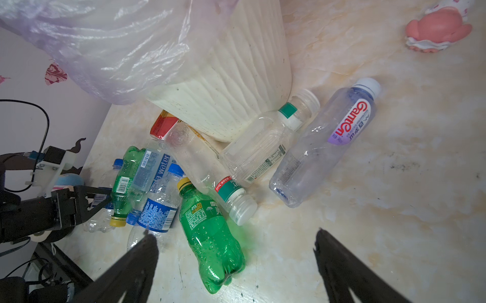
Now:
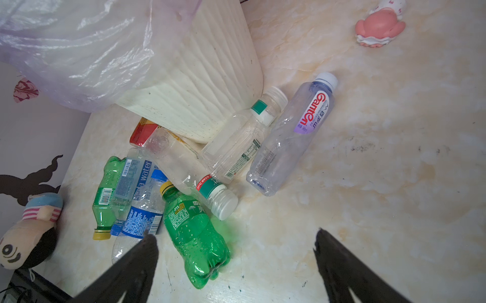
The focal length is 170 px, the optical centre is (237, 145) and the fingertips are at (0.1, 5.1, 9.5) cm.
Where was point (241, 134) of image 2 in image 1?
[265, 137]
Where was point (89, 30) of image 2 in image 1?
[126, 21]
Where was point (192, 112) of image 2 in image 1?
[218, 111]
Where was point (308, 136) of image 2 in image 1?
[342, 147]
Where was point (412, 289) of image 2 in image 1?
out of view
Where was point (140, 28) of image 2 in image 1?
[178, 21]
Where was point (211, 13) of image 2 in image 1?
[251, 6]
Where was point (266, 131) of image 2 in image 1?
[292, 136]
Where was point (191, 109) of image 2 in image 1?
[217, 108]
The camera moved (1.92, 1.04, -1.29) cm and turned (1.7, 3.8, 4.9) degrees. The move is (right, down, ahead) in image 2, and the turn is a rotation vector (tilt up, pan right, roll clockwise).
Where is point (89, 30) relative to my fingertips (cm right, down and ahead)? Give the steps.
Same point in image 1: (126, 21)
Lens distortion: small
With the camera's turn undone = (126, 21) rotated by (-1.7, -3.8, -4.9) degrees = (101, 33)
Shift in x = 101 - 89 = 12 px
Pixels from centre = 101 - 237 = -136 px
Depth = (focal length × move right - pixels from centre × move ahead) / shift = (170 × 1.92 - (-136) × (-1.29)) / 12 = (326.4 - 175.44) / 12 = 150.96 / 12 = 12.6 cm
Right of the camera ≈ -10.9 cm
Down from the camera ≈ -8.0 cm
From the fingertips = (right, down, depth) - fingertips = (-10.9, -8.0, 12.6) - (0.1, 5.1, 9.5) = (-11.0, -13.1, 3.1) cm
Between the fingers? no
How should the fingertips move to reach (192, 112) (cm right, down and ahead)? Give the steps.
Same point in image 1: (218, 111)
Lens distortion: small
With the camera's turn undone = (218, 111) rotated by (-1.7, -3.8, -4.9) degrees = (204, 118)
Shift in x = 204 - 192 = 12 px
Pixels from centre = 204 - 237 = -33 px
Depth = (focal length × move right - pixels from centre × move ahead) / shift = (170 × 1.92 - (-33) × (-1.29)) / 12 = (326.4 - 42.57) / 12 = 283.83 / 12 = 23.7 cm
Right of the camera ≈ -6.2 cm
Down from the camera ≈ -4.3 cm
From the fingertips = (right, down, depth) - fingertips = (-6.2, -4.3, 23.7) - (0.1, 5.1, 9.5) = (-6.3, -9.4, 14.2) cm
Between the fingers? no
